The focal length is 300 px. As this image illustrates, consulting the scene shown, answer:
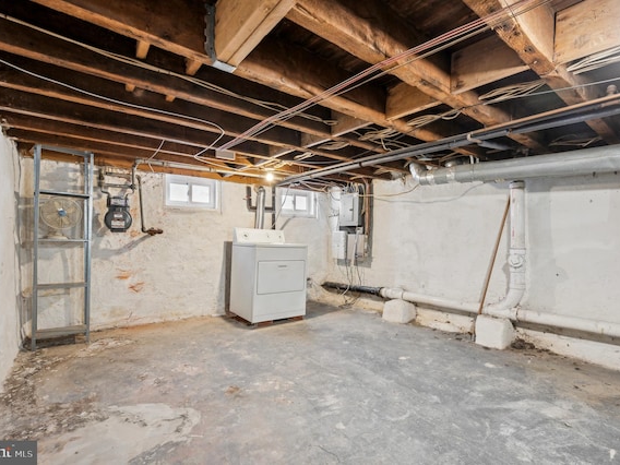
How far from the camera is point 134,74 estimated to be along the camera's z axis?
1621mm

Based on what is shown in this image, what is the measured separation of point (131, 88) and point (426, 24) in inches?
65.6

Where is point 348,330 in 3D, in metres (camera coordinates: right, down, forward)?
(0.45, 1.12, 3.48)

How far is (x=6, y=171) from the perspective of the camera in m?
2.36

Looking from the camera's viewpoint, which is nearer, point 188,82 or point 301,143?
point 188,82

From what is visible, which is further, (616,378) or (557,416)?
(616,378)

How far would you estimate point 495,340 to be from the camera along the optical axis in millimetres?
2943

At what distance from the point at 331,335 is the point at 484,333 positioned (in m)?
1.54

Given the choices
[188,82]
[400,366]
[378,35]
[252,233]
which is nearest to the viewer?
[378,35]

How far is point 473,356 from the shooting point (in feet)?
8.99

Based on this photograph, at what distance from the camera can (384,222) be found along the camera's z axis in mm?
4363

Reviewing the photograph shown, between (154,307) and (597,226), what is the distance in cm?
463

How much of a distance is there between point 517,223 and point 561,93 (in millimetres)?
1605

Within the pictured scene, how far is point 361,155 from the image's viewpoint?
3.21 meters

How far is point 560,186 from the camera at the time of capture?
2.83 m

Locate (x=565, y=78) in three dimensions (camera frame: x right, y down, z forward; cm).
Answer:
(125, -76, 148)

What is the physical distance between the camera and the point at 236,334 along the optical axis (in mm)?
3304

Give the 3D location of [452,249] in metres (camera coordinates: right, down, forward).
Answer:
(1.69, 0.20, 3.59)

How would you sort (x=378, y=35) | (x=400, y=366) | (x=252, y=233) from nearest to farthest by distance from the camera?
1. (x=378, y=35)
2. (x=400, y=366)
3. (x=252, y=233)

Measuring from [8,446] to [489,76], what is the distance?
302 cm

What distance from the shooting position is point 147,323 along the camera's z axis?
3.64 metres

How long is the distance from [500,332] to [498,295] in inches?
17.7

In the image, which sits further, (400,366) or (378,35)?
(400,366)
